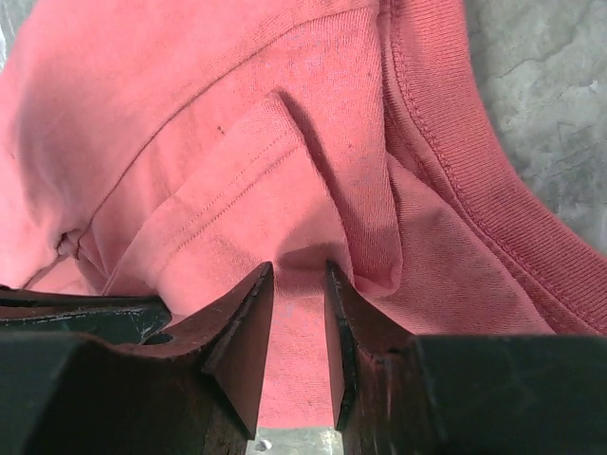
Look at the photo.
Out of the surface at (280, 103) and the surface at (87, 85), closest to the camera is the surface at (280, 103).
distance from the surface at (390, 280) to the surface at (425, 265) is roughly 0.013 metres
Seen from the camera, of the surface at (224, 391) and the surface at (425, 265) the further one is the surface at (425, 265).
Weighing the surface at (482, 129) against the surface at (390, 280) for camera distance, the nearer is the surface at (482, 129).
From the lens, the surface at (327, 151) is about 0.123 metres away.
